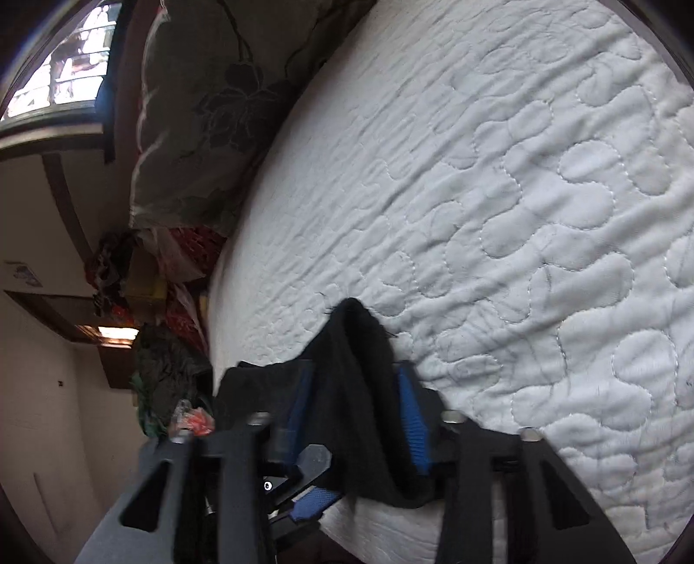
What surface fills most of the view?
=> A white quilted bed cover
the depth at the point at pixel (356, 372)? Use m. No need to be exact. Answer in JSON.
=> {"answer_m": 0.12}
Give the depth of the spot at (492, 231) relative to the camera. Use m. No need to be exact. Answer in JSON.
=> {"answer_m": 0.09}
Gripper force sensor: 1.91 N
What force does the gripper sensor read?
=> The gripper force sensor reads 1.91 N.
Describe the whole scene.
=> A gripper is at the bottom of the view, over a bed with a white quilted cover, with a crumpled black cloth between its jaws. A greyish pillow with a floral pattern lies at the upper left. Beyond the bed are a bright window, pale walls and a cluttered pile of bags and other items.
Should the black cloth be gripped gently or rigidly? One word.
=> Gently
